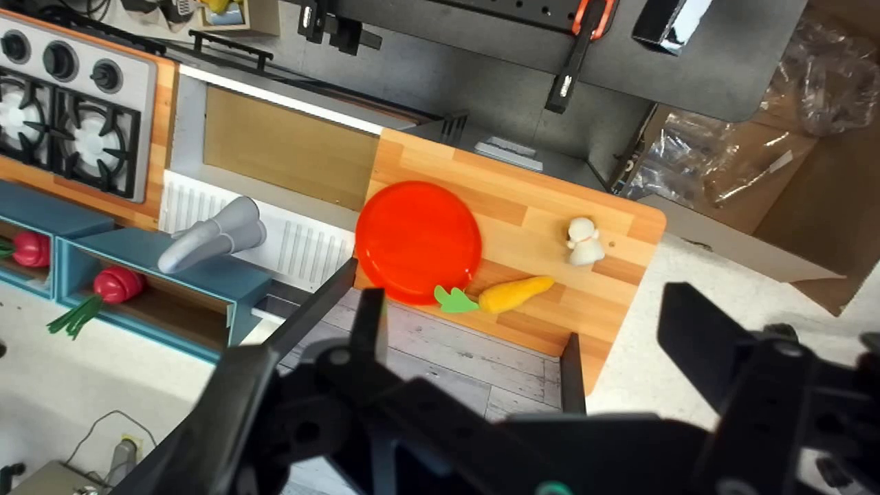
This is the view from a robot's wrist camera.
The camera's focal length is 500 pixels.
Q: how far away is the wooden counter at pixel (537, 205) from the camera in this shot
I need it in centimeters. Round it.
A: Looks like 68 cm.
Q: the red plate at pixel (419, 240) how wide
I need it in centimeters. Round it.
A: Around 18 cm across.
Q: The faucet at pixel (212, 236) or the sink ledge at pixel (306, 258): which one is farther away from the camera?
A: The sink ledge is farther.
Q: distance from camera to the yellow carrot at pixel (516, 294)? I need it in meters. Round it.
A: 0.69 m from the camera.
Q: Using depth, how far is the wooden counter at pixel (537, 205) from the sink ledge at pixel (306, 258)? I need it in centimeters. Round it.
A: I get 36 cm.
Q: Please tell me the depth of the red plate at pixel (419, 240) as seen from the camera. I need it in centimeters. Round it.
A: About 72 cm.
